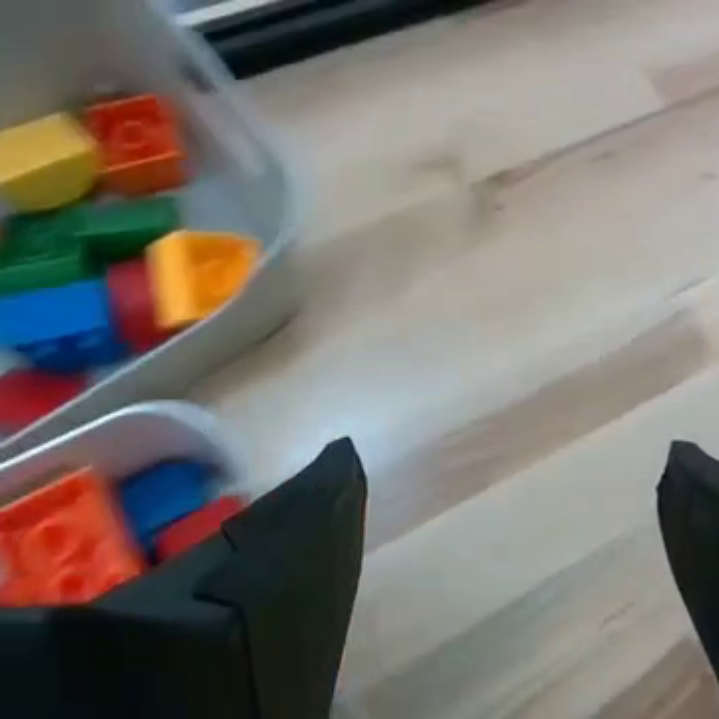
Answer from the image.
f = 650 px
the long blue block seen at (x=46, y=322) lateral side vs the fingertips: left
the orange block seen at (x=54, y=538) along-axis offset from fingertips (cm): 6.3
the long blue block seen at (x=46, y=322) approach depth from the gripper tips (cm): 12.5
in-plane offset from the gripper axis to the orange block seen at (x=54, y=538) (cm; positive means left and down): [12.6, 5.7]
